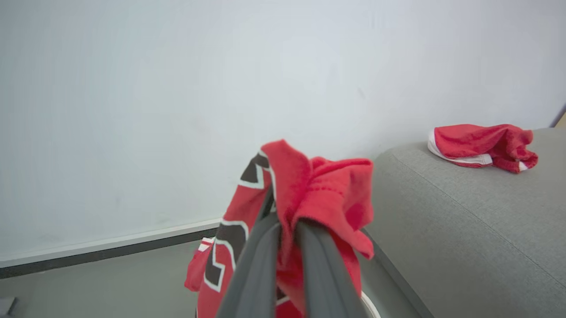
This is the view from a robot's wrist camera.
Q1. Can you tell me whether the surface at (428, 286) or the surface at (491, 92) is closer to the camera?
A1. the surface at (428, 286)

Q2. Depth reading at the surface at (380, 72)?
A2. 58.3 centimetres

Q3. Depth to the surface at (402, 227), please.
A3. 50.0 centimetres

Q4. what depth is the surface at (97, 219) at
A4. 53.0 centimetres

Q5. Distance from camera: which is greater, the surface at (192, 165) or the surface at (137, 34)?
A5. the surface at (192, 165)

